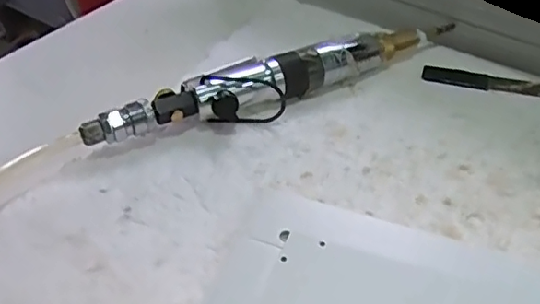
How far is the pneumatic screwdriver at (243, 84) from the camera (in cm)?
42.1
